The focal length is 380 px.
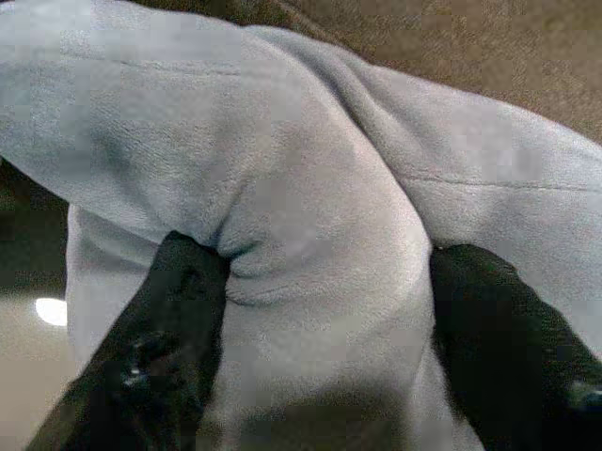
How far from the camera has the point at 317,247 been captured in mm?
77

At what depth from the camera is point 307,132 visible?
0.247 feet

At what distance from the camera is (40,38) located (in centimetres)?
7.1

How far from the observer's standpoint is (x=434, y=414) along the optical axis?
0.08 meters

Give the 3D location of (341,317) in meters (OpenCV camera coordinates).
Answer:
(0.008, 0.019, 0.077)

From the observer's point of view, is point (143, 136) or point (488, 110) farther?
point (488, 110)

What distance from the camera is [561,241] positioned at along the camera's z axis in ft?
0.30

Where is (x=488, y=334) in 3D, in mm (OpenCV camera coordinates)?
(36, 21, 72)

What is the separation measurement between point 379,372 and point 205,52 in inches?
2.83

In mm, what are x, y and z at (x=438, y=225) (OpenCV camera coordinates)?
(33, 1, 90)

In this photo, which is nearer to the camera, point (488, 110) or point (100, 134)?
point (100, 134)

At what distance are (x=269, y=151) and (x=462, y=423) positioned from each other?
72mm

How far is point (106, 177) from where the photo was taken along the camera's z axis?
0.08 metres

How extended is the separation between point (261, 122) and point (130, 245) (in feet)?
0.18

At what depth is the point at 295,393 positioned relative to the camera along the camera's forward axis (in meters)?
0.08

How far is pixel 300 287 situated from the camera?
7.8 cm

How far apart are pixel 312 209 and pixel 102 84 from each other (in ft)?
0.15

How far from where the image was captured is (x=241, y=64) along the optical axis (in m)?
0.07

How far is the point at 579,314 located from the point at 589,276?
10mm

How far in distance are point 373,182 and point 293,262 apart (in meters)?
0.02
